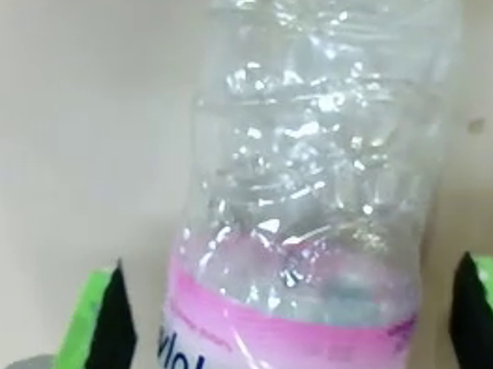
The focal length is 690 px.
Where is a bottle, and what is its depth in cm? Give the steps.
Pixel: (336, 23)
Edges: (186, 213), (418, 249)
Size in pixels = √((418 - 186)² + (249 - 213)²) = 235 px
Real size ≈ 4.6 cm
Distance from the camera = focal length · real size / size in pixels = 690 · 4.6 / 235 = 13.5 cm
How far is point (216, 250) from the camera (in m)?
0.127
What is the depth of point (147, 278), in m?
0.182
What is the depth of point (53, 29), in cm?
18.7
